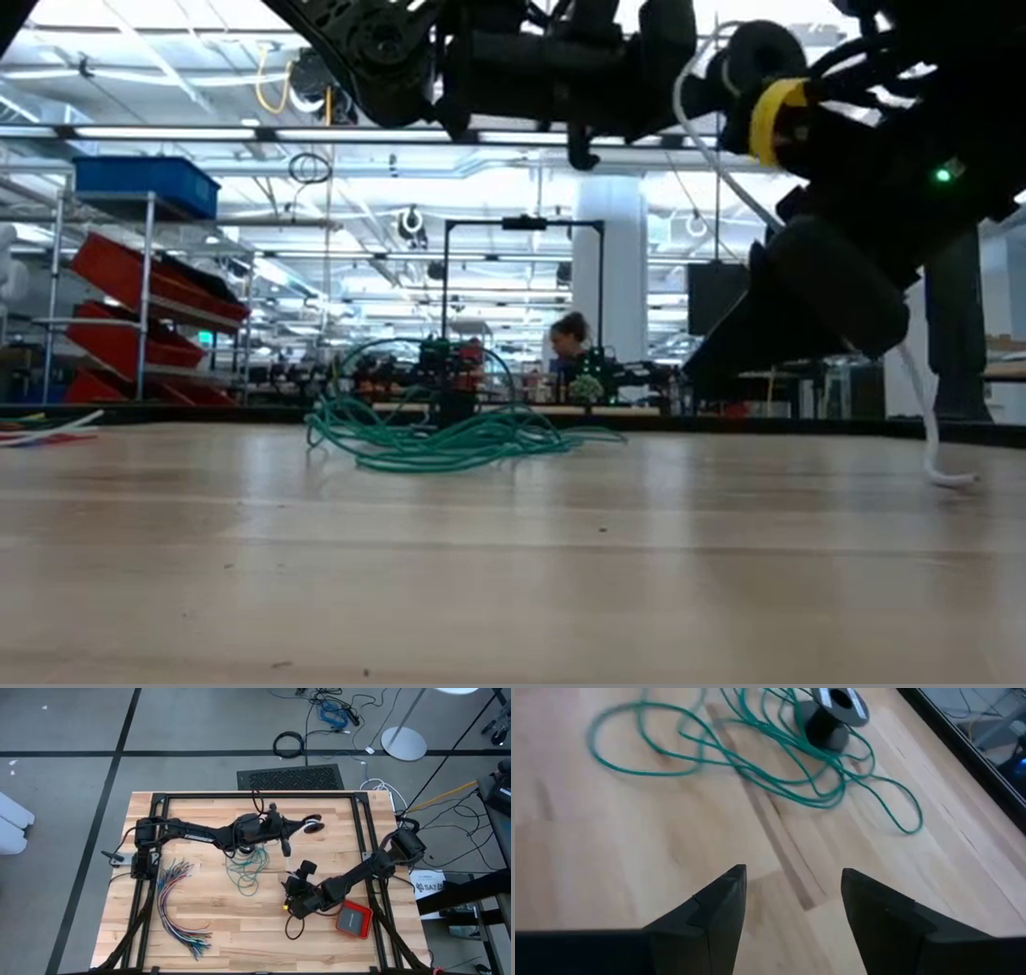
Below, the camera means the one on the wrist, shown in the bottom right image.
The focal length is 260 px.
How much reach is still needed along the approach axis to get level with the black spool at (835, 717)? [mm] 151mm
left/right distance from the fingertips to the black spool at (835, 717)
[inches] right by 1.8in
